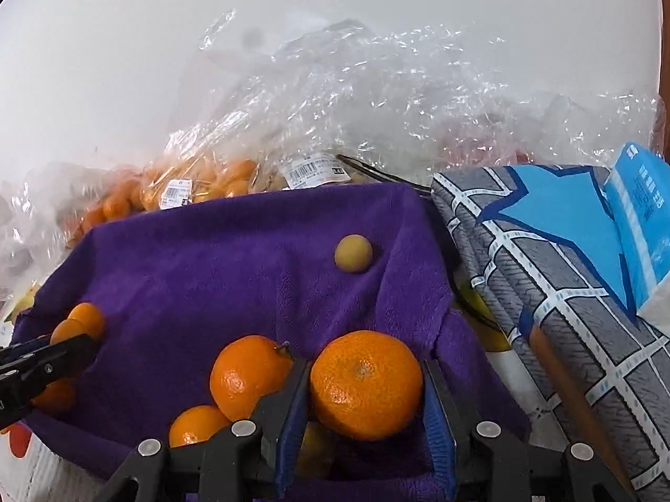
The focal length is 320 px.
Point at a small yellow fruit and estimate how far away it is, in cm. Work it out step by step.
Pixel: (353, 253)
Edges: (334, 254), (373, 254)
Span in the image = 373 - 334 = 39 px
Physical span ≈ 2.5 cm
Depth = focal length · physical span / span in the image = 320 · 2.5 / 39 = 20.5 cm
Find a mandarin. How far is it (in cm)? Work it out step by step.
Pixel: (365, 383)
Edges: (309, 379), (422, 392)
Span in the image = √((422 - 309)² + (392 - 379)²) = 114 px
Physical span ≈ 3.8 cm
Depth = focal length · physical span / span in the image = 320 · 3.8 / 114 = 10.7 cm
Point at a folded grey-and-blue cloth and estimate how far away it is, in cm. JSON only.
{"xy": [621, 328], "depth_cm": 11.2}
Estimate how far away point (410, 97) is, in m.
0.289
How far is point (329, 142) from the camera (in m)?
0.282
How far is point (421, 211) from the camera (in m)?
0.203
